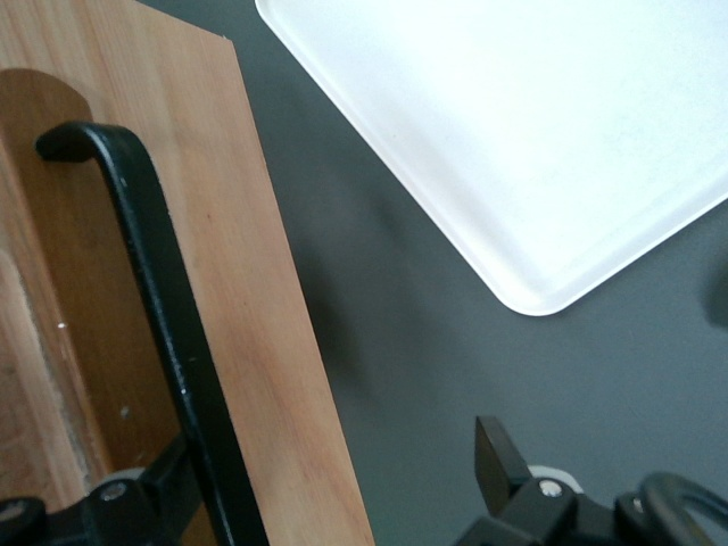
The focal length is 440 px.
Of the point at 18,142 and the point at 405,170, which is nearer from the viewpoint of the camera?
the point at 18,142

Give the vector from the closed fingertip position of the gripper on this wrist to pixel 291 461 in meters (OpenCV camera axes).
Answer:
(-0.024, 0.028, 0.033)

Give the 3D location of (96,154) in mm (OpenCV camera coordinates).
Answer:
(-74, -32, 117)

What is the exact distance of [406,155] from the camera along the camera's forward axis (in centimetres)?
35.8

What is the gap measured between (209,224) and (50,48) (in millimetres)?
78

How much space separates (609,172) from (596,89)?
56mm

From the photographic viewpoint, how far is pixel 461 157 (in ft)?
1.114

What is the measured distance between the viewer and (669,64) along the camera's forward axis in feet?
0.894

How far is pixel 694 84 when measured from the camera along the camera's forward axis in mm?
269

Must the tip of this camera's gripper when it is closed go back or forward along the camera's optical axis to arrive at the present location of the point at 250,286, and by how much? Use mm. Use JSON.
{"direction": "forward", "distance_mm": 42}

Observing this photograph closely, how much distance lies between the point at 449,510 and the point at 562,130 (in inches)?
13.66

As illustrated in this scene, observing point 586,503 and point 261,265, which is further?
point 261,265

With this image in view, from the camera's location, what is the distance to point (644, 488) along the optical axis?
0.300 feet

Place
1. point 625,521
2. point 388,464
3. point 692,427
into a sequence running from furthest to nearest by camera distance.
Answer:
1. point 388,464
2. point 692,427
3. point 625,521

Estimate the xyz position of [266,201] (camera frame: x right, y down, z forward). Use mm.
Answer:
(-53, -37, 225)

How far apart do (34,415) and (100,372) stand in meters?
0.020

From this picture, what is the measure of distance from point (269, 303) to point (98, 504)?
117 millimetres

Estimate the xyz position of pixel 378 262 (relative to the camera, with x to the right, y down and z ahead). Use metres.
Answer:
(0.008, -0.010, 0.393)

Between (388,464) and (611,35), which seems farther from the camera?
(388,464)

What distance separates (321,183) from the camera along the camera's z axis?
40.3cm

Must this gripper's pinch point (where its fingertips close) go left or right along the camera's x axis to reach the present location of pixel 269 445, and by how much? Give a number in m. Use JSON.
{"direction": "left", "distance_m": 0.032}

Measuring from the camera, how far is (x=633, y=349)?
0.315 meters

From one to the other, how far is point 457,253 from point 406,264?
4.7 cm

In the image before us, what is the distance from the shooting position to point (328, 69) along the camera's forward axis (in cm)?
37.4

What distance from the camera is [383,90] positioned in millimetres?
356

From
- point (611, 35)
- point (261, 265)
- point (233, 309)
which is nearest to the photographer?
point (233, 309)

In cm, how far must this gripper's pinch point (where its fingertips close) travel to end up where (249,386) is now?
4.7
